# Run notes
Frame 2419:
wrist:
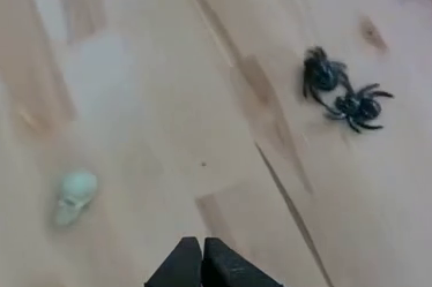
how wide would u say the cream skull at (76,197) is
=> 0.018 m
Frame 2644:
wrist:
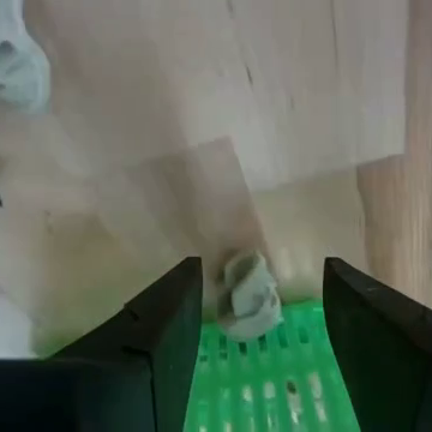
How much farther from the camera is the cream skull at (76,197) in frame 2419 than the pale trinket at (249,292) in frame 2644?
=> 0.079 m
